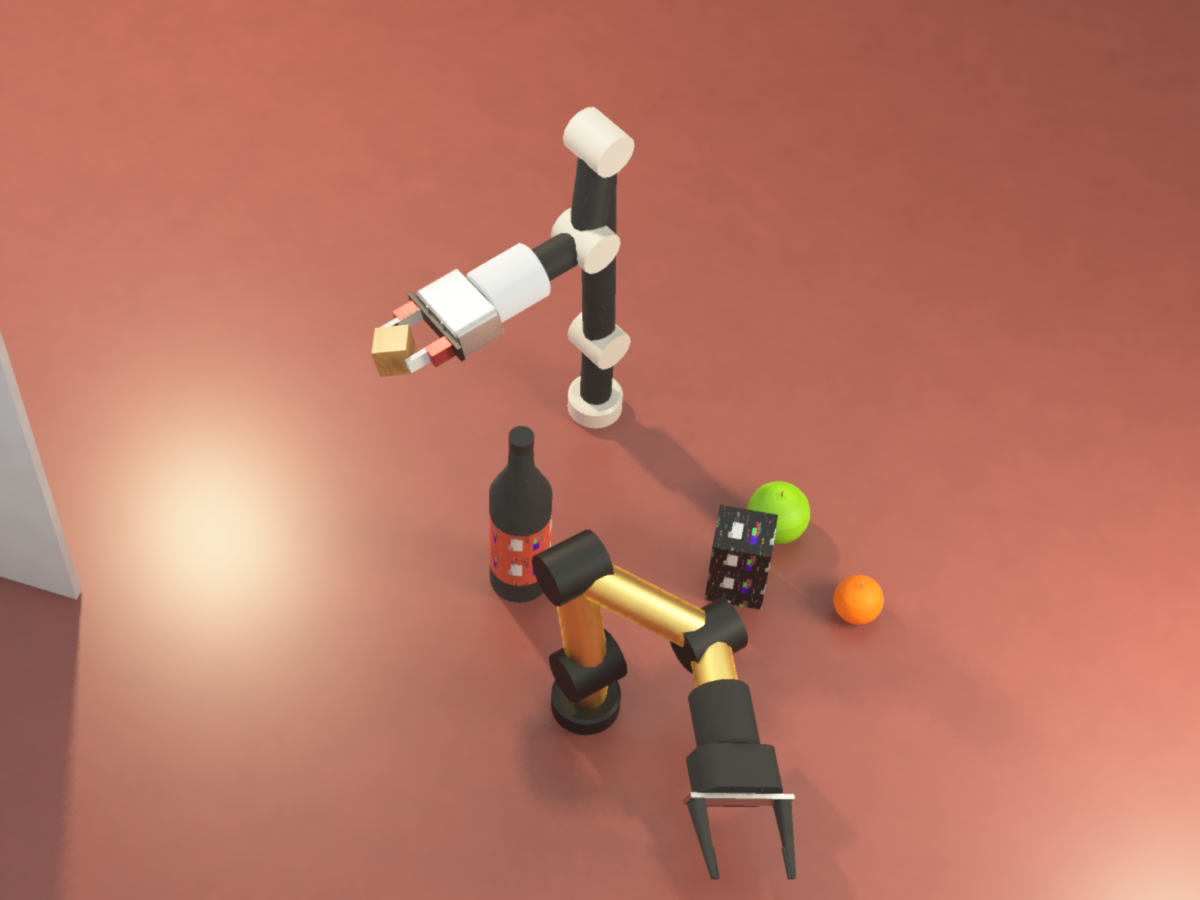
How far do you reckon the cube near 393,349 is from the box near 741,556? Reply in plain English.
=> About 0.5 meters, straight-line.
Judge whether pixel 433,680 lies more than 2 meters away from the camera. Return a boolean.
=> True
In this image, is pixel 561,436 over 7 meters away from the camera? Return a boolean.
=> False
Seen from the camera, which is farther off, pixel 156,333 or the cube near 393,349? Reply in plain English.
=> Pixel 156,333 lies farther out.
